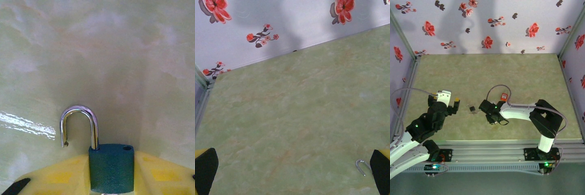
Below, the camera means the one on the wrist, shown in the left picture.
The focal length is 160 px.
(1) how far between the padlock @ (x=111, y=167) and the pale green marbled table @ (x=148, y=61)
Solution: approx 6.0 cm
(2) how far between point (x=32, y=146) and point (x=7, y=34)
Solution: approx 6.2 cm
(3) how far between point (x=113, y=40) and point (x=76, y=63)
Solution: approx 2.3 cm
(4) how far between point (x=85, y=80) and point (x=80, y=55)
Solution: approx 1.4 cm
(5) Let me know the depth of the padlock @ (x=111, y=167).
Solution: Roughly 8.3 cm.
(6) How far does point (x=85, y=80) lie from the point of view of this shot?
Solution: Depth: 8.6 cm.
(7) How far from the camera would you say the pale green marbled table @ (x=148, y=61) is?
Solution: Close to 8.4 cm.
